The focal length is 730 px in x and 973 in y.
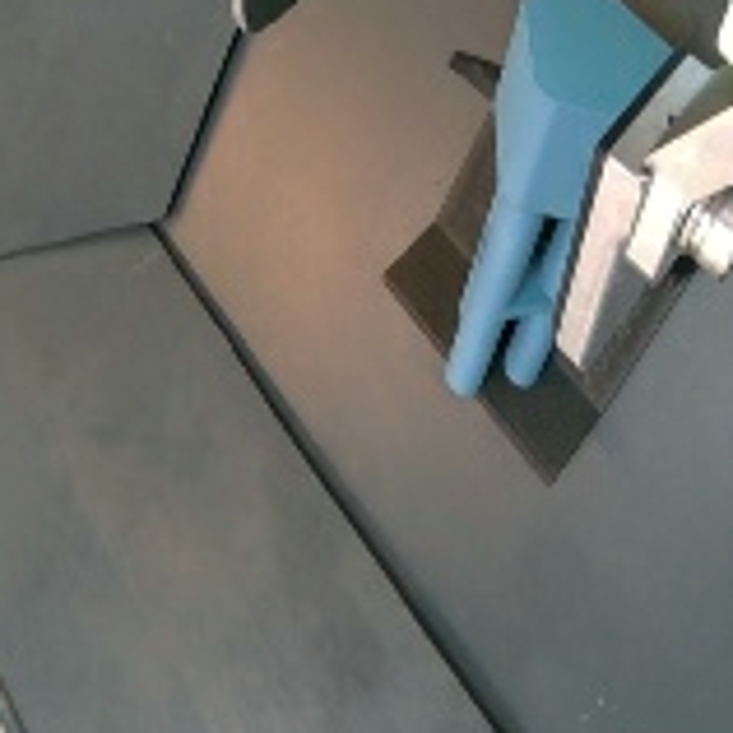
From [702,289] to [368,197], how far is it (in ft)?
0.624

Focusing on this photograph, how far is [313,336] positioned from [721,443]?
0.242m

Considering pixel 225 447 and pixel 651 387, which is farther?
pixel 225 447

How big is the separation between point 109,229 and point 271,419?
0.537ft

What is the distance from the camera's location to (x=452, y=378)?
1.168 ft

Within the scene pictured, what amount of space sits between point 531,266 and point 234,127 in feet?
0.796

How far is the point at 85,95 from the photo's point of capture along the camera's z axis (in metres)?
0.473

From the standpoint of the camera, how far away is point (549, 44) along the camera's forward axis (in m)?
0.245

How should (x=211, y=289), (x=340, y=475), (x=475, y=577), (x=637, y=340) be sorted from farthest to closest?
1. (x=211, y=289)
2. (x=340, y=475)
3. (x=475, y=577)
4. (x=637, y=340)

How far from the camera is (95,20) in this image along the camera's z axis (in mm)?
451

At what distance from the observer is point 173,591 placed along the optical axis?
45.1 centimetres

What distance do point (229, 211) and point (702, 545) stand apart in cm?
32.6

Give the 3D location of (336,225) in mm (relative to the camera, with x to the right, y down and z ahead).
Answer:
(-19, -66, 448)

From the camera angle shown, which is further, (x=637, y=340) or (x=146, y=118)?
(x=146, y=118)

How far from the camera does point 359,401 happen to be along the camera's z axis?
455 millimetres

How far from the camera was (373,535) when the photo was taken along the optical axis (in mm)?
464

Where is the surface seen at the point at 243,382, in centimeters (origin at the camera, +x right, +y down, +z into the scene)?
(-8.2, 0.7, 49.0)

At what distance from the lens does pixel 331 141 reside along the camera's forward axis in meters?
0.441

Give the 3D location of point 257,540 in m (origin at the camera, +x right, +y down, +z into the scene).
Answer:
(-0.067, 0.080, 0.459)

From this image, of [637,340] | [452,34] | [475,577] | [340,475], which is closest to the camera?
[637,340]

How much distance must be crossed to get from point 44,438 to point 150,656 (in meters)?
0.132

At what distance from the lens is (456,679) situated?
0.431 m
